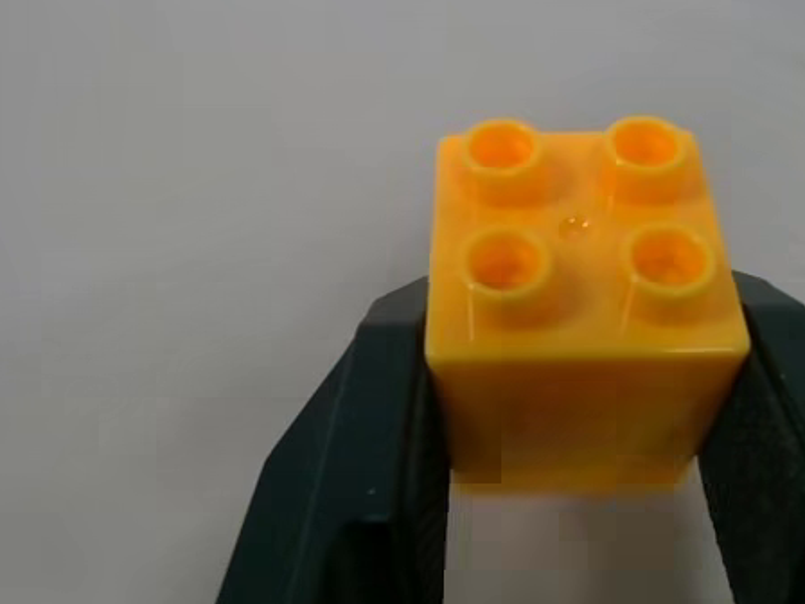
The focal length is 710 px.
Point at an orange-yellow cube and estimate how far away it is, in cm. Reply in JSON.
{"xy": [586, 338], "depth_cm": 7.0}
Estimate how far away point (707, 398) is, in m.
0.076
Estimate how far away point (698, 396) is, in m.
0.075
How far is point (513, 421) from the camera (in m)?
0.079
